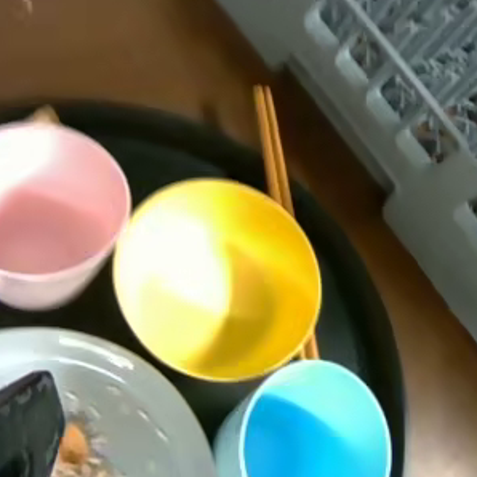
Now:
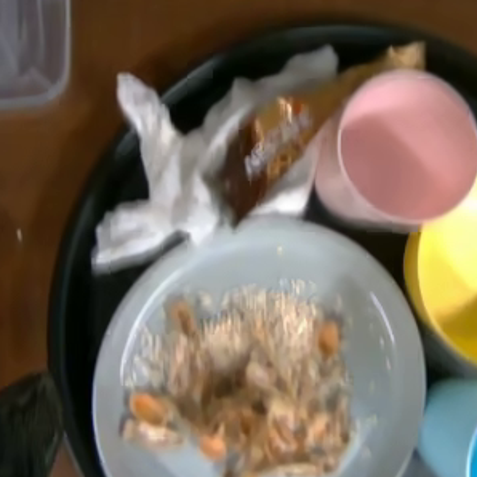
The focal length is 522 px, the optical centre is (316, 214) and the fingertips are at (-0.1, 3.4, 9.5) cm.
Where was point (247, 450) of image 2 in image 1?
out of view
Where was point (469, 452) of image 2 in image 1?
[241, 455]
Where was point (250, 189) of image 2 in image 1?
out of view
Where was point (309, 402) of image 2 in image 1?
out of view
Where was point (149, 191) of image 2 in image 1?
out of view
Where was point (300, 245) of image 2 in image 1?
out of view
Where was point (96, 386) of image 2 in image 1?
out of view
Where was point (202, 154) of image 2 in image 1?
out of view
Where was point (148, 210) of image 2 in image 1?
out of view
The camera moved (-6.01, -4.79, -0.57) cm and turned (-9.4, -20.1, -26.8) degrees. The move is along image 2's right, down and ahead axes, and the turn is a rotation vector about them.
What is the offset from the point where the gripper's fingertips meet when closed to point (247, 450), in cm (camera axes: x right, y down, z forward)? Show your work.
In image 1: out of view, so can't triangulate
Depth by eye ≈ 28.3 cm
Right of the camera = (x - centre x) * depth / focal length = (247 - 316) * 28.3 / 522 = -3.7 cm
Down from the camera = (y - centre y) * depth / focal length = (450 - 214) * 28.3 / 522 = 12.8 cm
From the fingertips = (right, down, depth) - fingertips = (-3.7, 12.8, 28.3) - (-0.1, 3.4, 9.5) = (-3.6, 9.4, 18.8) cm
Is that point where the fingertips would close? no
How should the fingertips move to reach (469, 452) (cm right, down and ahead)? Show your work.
In image 1: (241, 455)
Lens distortion: small
Without the rotation = (241, 455) rotated by (9.4, 20.1, 26.8) degrees = (344, 342)
Parallax in x = 344 - 469 = -125 px
Pixels from centre = 344 - 316 = 28 px
Depth = (focal length * move right - pixels from centre * move ahead) / parallax = (522 * (-6.01) - 28 * (-0.57)) / (-125) = (-3137.22 - (-15.96)) / (-125) = -3121.26 / (-125) = 25.0 cm
Right of the camera = (x - centre x) * depth / focal length = (469 - 316) * 25.0 / 522 = 7.3 cm
Down from the camera = (y - centre y) * depth / focal length = (452 - 214) * 25.0 / 522 = 11.4 cm
From the fingertips = (right, down, depth) - fingertips = (7.3, 11.4, 25.0) - (-0.1, 3.4, 9.5) = (7.4, 8.0, 15.5) cm
Is that point where the fingertips would close? no
